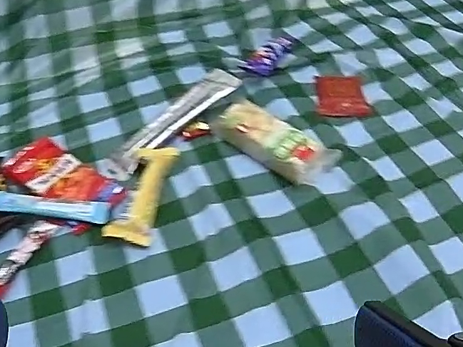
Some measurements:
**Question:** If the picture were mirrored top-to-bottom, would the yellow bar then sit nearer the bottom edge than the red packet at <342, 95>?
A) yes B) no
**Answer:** B

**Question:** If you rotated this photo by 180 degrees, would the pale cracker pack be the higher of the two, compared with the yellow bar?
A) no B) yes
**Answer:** A

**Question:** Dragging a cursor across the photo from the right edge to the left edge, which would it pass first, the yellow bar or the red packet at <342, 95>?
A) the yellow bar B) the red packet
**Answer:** B

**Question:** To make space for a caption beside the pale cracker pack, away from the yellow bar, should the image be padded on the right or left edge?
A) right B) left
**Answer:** A

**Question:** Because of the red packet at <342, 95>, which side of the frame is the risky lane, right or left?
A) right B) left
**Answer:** A

